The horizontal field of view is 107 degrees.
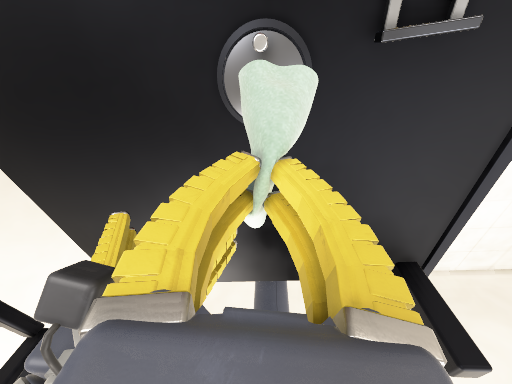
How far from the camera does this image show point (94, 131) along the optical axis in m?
0.424

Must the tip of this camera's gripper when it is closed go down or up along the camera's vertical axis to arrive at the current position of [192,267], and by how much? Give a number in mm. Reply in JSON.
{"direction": "down", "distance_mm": 33}

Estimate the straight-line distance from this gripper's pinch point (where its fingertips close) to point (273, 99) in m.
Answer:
0.061

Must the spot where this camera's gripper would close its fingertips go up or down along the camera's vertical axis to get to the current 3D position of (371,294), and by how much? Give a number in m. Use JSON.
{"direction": "down", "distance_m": 0.040}

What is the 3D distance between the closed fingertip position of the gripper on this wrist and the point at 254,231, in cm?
45.9

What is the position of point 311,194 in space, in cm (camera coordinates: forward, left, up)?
(10.4, -3.0, -0.1)

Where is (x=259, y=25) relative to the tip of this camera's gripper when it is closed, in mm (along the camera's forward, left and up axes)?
(151, -1, 252)

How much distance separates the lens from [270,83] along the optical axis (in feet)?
0.479

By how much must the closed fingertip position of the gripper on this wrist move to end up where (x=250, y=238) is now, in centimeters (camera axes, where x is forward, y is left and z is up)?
(46.0, 2.2, -15.4)

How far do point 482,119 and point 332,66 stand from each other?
1.042 ft

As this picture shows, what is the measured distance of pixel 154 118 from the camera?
0.401 meters

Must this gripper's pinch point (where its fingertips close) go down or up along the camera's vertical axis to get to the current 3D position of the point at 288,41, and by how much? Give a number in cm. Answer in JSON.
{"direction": "up", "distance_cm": 22.9}

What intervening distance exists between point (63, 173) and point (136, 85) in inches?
13.25

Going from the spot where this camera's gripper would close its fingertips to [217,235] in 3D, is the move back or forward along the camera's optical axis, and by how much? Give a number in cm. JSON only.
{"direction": "back", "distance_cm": 3.4}

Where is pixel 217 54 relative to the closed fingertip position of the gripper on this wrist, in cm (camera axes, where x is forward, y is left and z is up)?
(18.5, 7.1, 23.1)

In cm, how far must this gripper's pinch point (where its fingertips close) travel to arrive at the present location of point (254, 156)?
2.4

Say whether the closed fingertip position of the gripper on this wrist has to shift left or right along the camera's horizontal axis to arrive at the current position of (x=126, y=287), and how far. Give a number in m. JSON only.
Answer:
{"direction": "left", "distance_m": 0.042}

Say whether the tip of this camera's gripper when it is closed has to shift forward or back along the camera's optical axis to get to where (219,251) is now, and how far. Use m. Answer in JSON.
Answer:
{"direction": "back", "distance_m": 0.032}

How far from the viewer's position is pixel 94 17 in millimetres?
311

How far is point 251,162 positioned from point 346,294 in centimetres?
8.8
